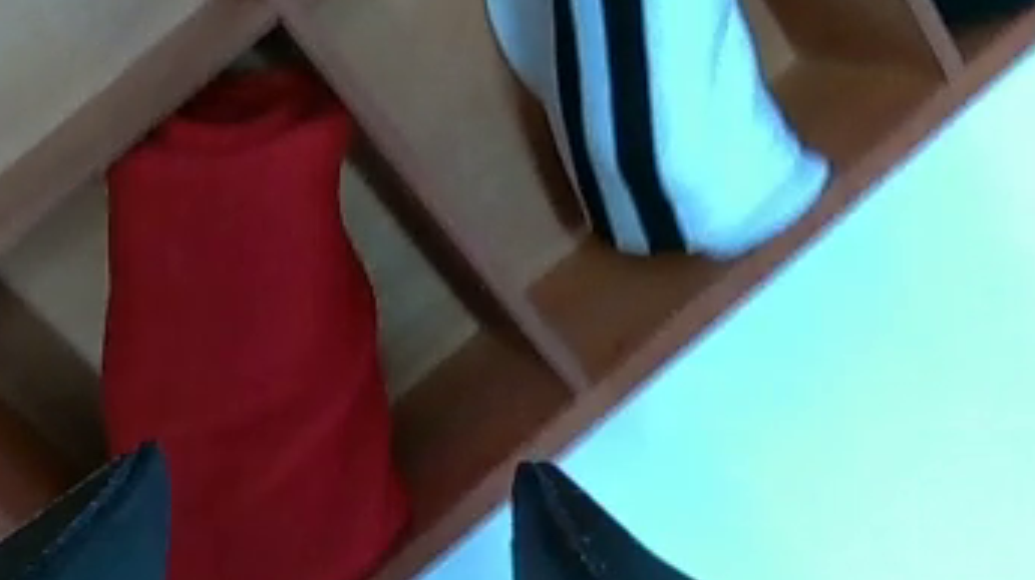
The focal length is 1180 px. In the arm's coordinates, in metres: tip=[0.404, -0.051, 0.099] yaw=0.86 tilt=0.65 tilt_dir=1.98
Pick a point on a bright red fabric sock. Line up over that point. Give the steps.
Bright red fabric sock: pixel (245, 356)
Spot straight below the gripper: (267, 379)
Error right in the picture ≈ -0.003 m
Error up in the picture ≈ 0.004 m
Picture right, in the arm's axes = (cos(yaw), sin(yaw)) = (cos(0.86), sin(0.86)) = (0.652, 0.758)
Picture up, in the arm's axes = (-sin(yaw), cos(yaw)) = (-0.758, 0.652)
Move = error right * picture right + error up * picture up = -0.003 * (0.652, 0.758) + 0.004 * (-0.758, 0.652) = (-0.005, 0.000) m
Target = tip + move = (0.404, -0.051) + (-0.005, 0.000) = (0.399, -0.051) m
Distance to move = sqrt((-0.005)^2 + 0.000^2) = 0.005 m
Already lined up (within 0.02 m)? 0.005 < 0.02, so yes
